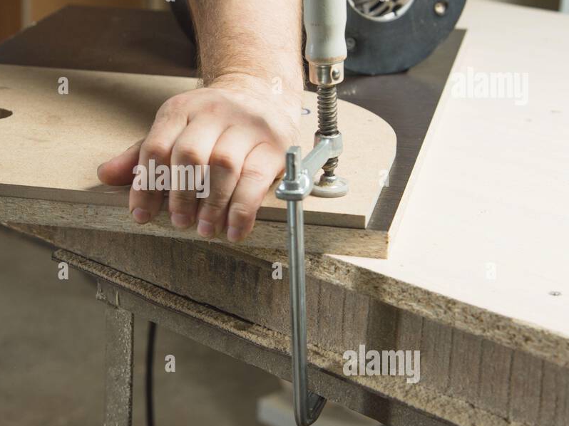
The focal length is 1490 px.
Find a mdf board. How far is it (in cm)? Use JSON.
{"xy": [82, 131], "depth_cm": 122.8}
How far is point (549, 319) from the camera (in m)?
0.98
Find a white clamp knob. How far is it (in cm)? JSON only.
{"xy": [323, 3], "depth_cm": 101.2}
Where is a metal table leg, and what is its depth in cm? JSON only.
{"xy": [118, 398], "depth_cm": 133.1}
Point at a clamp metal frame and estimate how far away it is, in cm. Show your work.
Position in the image: (296, 261)
Opposite edges: (299, 425), (319, 136)
Apparent size = sqrt((319 - 299)**2 + (425 - 136)**2) = 290 px
Physical size ~ 19.9 cm
Distance = focal length * physical size / apparent size = 1490 * 19.9 / 290 = 102.2 cm
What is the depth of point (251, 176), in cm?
105.8
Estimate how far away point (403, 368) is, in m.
1.07
